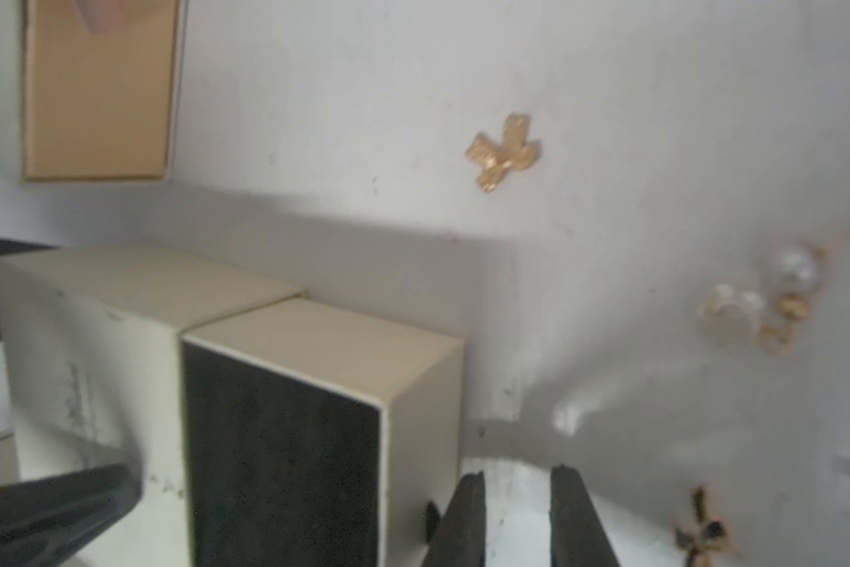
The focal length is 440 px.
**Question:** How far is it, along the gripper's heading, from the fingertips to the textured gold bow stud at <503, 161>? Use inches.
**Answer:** 1.2 in

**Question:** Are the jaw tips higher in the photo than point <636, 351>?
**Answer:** no

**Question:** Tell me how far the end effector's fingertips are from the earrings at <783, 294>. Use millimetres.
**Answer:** 67 mm

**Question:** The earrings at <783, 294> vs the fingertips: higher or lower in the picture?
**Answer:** higher

